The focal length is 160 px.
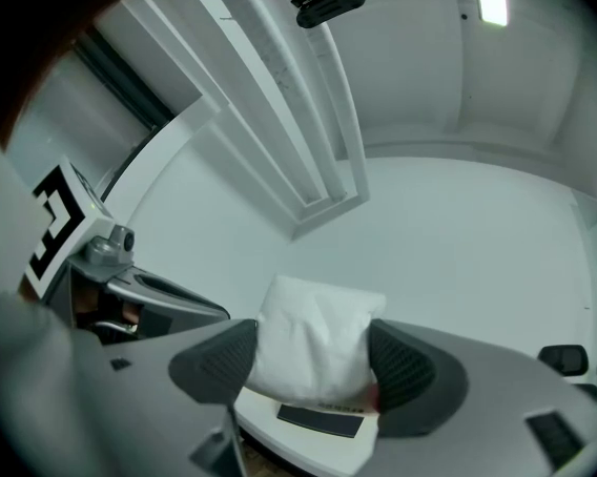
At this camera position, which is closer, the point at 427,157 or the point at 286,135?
the point at 286,135

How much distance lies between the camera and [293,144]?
947 millimetres

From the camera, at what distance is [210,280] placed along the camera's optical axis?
72.7 centimetres

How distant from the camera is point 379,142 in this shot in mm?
1585

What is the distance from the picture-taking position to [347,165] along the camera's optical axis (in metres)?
1.417

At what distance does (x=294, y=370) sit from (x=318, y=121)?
38.64 inches

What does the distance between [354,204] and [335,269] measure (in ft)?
1.752

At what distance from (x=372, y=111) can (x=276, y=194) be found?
177.6cm

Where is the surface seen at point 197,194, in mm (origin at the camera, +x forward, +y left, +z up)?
(648, 462, 199)

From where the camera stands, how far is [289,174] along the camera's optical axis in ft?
3.830

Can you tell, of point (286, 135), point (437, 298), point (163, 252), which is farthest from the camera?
point (286, 135)

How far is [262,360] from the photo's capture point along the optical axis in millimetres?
85

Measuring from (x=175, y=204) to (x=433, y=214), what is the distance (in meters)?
1.421

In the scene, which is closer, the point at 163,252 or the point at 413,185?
the point at 163,252

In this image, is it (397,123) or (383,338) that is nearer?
(383,338)

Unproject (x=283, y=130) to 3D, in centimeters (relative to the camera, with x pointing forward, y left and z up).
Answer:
(86.8, 9.9, 66.0)

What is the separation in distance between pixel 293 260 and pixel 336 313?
109.0 cm

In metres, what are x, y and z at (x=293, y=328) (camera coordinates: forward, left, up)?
(0.089, 0.003, -0.055)

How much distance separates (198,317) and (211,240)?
27.89 inches

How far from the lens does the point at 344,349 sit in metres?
0.074

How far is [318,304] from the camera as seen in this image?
0.317ft

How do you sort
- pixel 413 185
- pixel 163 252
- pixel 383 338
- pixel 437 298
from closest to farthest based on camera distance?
1. pixel 383 338
2. pixel 163 252
3. pixel 437 298
4. pixel 413 185

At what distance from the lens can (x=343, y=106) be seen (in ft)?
1.975
